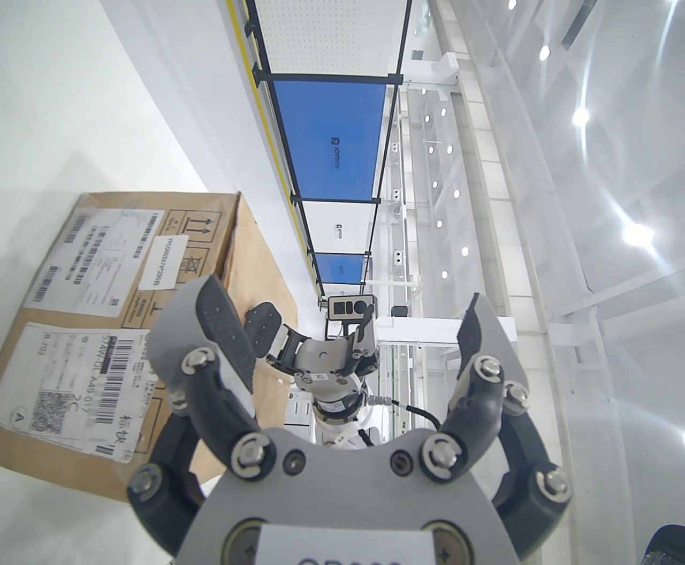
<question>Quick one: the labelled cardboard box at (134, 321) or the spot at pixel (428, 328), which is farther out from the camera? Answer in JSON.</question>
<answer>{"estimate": "spot at pixel (428, 328)"}</answer>
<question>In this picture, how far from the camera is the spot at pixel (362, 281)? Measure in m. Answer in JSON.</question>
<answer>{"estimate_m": 5.38}</answer>
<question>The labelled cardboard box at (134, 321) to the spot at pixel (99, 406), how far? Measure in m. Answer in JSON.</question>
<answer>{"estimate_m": 0.06}</answer>
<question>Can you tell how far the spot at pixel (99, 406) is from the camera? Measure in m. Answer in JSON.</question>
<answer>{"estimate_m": 0.16}</answer>
